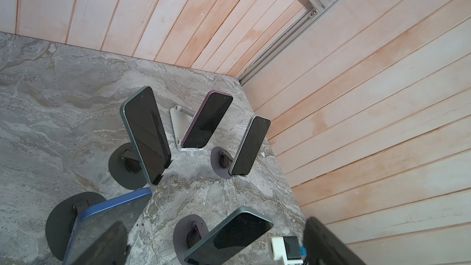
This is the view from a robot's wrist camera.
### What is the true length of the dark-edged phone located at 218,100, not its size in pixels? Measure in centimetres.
At full length, the dark-edged phone located at 218,100 measures close to 14.6 cm.

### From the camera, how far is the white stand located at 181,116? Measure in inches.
Along the camera's viewing axis, the white stand located at 181,116 is 20.6 in out.

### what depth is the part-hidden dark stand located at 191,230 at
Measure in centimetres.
The camera sees the part-hidden dark stand located at 191,230 at a depth of 40.5 cm.

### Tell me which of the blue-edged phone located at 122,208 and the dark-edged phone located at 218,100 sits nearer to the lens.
Measured from the camera, the closer of the blue-edged phone located at 122,208 and the dark-edged phone located at 218,100 is the blue-edged phone.

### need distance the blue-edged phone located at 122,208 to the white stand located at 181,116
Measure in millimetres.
The distance separating the blue-edged phone located at 122,208 and the white stand located at 181,116 is roughly 330 mm.

